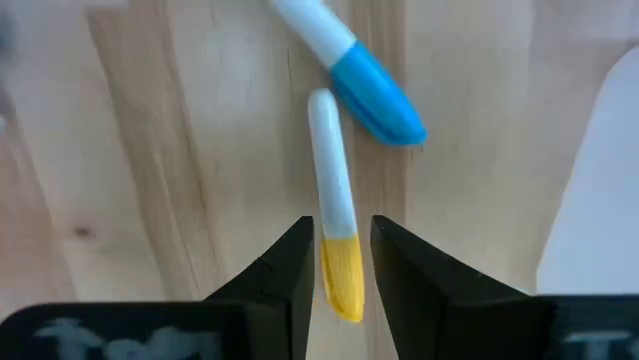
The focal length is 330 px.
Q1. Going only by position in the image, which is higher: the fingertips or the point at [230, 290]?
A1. the fingertips

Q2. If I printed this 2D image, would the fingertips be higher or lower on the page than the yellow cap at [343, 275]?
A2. higher

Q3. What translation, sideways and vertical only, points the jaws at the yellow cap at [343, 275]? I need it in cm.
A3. 0.1 centimetres left, then 1.7 centimetres down

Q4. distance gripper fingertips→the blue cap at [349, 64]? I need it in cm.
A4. ~5.5 centimetres

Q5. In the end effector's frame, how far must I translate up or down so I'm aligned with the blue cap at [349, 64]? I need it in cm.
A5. 5.3 centimetres up

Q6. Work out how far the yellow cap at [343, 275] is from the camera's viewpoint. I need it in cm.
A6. ~11.6 centimetres

